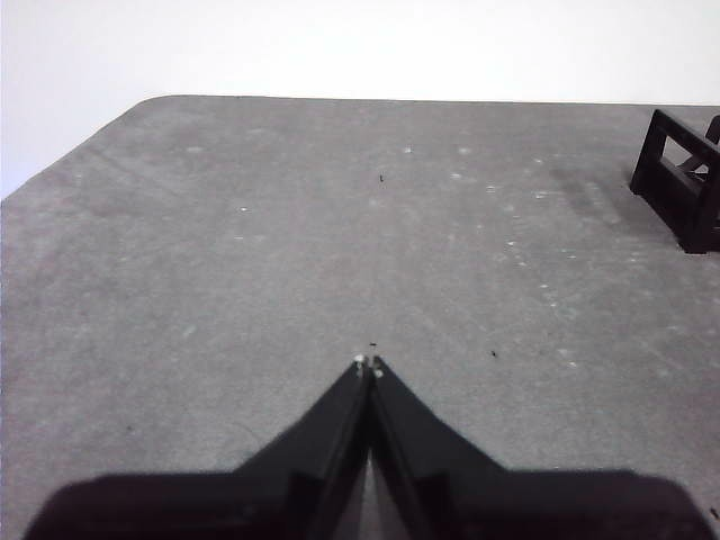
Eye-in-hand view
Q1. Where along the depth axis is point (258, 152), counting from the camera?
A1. About 575 millimeters.

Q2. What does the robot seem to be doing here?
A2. Unclear; the gripper is over a mostly empty surface

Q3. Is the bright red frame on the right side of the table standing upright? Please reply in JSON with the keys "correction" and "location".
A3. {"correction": "the frame is black, not bright red", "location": "right edge of the view, on the table"}

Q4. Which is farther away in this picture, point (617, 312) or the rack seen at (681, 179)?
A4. The rack seen at (681, 179).

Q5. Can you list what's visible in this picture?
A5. Gripper fingers, a grey surface, part of a black rack-like frame, a white background

